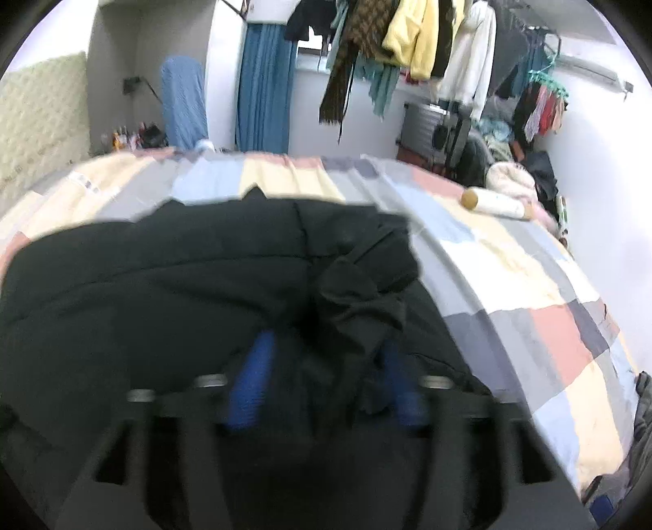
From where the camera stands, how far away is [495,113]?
124.6cm

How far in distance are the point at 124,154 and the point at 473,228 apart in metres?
0.976

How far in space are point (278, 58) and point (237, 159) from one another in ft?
4.503

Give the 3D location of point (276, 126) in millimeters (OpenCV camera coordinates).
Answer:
(-346, -1076, 1661)

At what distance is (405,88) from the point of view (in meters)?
1.557

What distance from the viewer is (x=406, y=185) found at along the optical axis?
63.4 centimetres

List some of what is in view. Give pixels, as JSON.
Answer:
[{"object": "black jacket", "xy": [163, 293]}]

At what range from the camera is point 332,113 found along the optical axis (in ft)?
3.477

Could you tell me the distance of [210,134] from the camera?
1.107 metres

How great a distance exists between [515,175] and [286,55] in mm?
1799

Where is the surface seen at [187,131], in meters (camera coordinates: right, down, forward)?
(-0.515, -0.523, 0.747)

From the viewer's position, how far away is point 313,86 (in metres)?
1.537

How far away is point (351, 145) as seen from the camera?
76.08 inches

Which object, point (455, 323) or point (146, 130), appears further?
point (146, 130)

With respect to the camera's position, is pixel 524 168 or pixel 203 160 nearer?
pixel 203 160

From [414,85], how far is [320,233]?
6.951 ft

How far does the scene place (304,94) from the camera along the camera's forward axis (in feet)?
5.183
